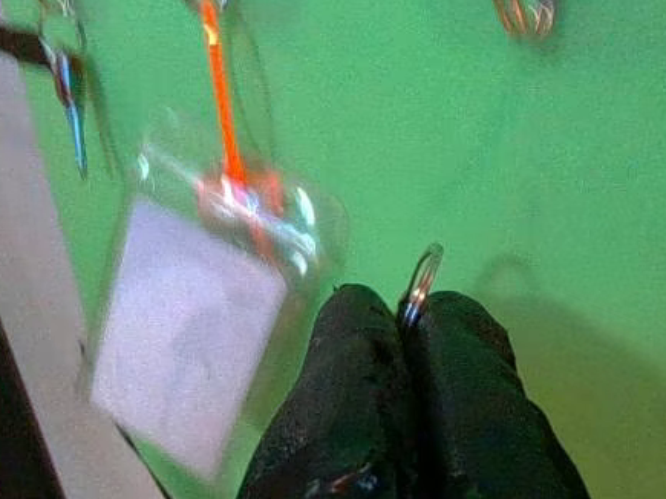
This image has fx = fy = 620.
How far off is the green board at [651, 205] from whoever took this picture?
9.8 centimetres
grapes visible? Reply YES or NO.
NO
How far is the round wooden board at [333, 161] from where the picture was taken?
I don't see a round wooden board.
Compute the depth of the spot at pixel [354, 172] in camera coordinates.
14.9 centimetres
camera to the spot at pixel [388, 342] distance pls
7.9 centimetres
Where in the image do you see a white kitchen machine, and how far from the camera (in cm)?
I can't see the white kitchen machine here.
